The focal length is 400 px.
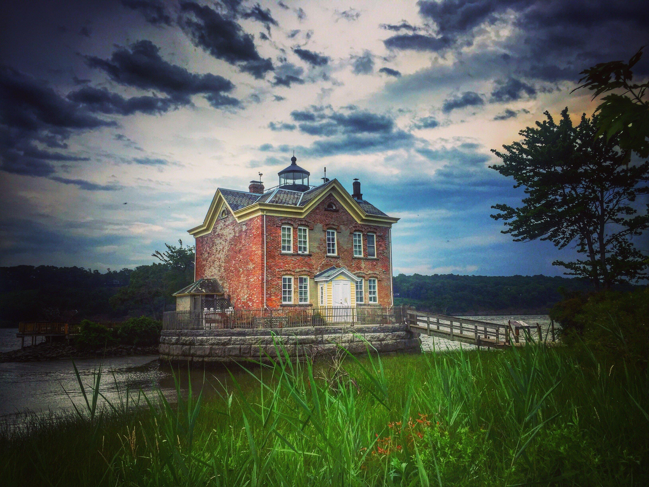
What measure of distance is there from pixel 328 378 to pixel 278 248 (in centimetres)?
1833

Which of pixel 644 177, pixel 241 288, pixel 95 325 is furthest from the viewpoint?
pixel 95 325

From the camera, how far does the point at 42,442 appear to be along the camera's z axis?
4000 mm

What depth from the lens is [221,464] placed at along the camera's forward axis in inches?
104

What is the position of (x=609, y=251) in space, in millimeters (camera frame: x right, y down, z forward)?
(11230, 326, 15617)

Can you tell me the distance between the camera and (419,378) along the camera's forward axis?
18.2 feet

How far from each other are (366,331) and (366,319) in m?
1.09

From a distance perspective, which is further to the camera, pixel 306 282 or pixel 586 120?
pixel 306 282

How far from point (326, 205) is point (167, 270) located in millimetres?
30352

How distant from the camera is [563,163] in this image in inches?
607

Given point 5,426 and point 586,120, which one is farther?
point 586,120

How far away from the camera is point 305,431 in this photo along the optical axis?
3.16 m

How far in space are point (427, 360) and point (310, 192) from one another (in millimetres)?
23609

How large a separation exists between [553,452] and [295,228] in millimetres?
22211

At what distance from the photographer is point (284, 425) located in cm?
387

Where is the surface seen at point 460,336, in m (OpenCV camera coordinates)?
(5.69, 3.89, 16.52)

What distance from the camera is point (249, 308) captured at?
22422 mm

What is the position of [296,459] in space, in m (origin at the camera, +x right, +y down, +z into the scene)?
(-0.17, 1.31, 2.40)

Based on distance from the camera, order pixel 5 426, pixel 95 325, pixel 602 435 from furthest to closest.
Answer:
pixel 95 325 → pixel 5 426 → pixel 602 435

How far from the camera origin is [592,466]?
202cm

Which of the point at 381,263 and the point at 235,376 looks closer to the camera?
the point at 235,376

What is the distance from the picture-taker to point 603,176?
14562 millimetres

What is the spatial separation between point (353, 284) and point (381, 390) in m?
22.8
